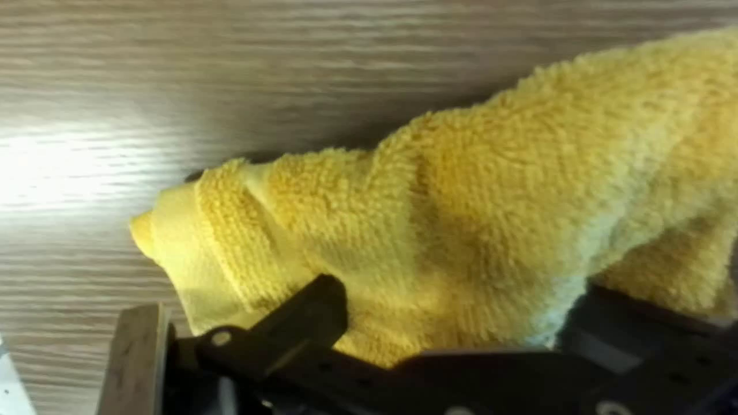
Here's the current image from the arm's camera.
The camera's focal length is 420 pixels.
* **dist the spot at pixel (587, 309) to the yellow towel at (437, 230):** 47 millimetres
